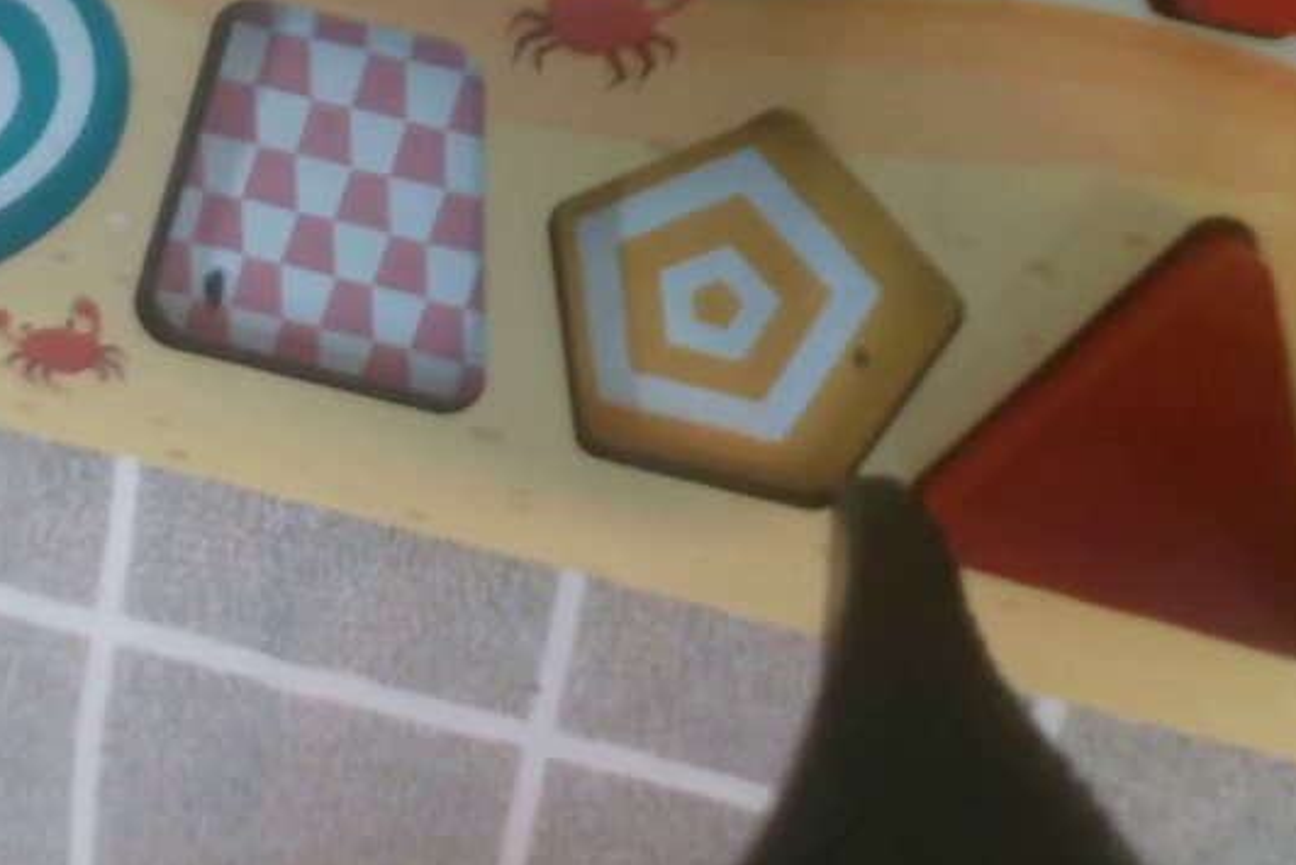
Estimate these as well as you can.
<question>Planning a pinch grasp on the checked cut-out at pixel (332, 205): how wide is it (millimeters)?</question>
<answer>about 31mm</answer>
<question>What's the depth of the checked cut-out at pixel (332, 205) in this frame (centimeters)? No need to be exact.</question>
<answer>about 14cm</answer>
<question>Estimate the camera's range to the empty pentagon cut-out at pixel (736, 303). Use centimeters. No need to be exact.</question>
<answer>about 13cm</answer>
